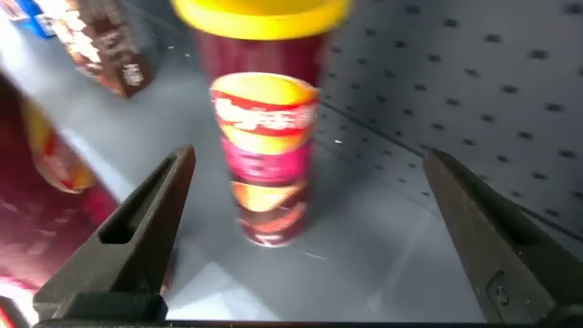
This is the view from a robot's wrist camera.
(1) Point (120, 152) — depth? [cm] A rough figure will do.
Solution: 35 cm.
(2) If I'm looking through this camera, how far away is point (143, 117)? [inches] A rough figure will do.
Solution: 15 in.
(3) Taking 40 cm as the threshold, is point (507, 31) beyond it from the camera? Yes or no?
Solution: No.
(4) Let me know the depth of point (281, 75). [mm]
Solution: 145 mm.
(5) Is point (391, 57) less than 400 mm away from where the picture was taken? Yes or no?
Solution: Yes.
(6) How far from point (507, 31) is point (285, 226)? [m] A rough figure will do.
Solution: 0.20 m.
